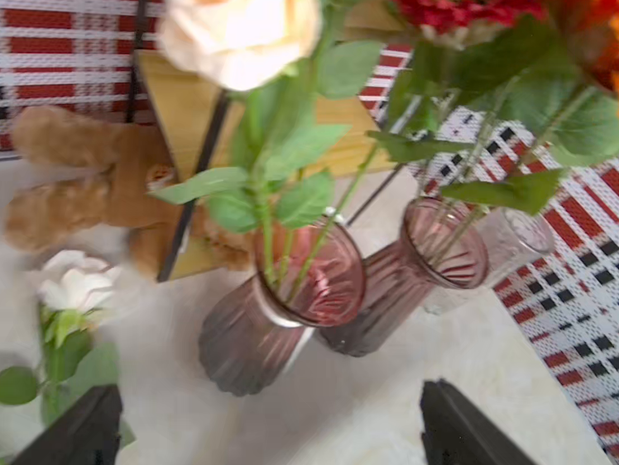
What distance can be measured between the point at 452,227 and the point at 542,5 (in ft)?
0.876

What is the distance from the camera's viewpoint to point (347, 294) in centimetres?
32.2

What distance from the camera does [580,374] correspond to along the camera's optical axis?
721mm

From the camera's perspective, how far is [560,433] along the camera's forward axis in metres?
0.627

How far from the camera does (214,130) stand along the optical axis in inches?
10.48

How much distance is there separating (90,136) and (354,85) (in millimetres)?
298

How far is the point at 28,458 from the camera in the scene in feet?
0.219

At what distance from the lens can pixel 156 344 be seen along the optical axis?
0.427 meters

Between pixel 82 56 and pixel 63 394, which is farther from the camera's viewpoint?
pixel 82 56

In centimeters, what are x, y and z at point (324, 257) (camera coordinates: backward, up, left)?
(-34.7, -2.0, -1.2)

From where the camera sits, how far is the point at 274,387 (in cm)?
46.6

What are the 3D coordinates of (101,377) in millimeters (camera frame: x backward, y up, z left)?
(-371, -134, 209)

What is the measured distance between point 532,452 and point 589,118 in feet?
1.674

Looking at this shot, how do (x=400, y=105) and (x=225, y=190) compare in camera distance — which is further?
(x=400, y=105)

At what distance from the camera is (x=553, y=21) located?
19.3cm

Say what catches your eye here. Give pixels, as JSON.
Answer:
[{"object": "rose-filled ribbed vase", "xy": [279, 318]}]

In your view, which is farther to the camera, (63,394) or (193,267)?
(193,267)

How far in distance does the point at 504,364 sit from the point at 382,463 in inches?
10.97
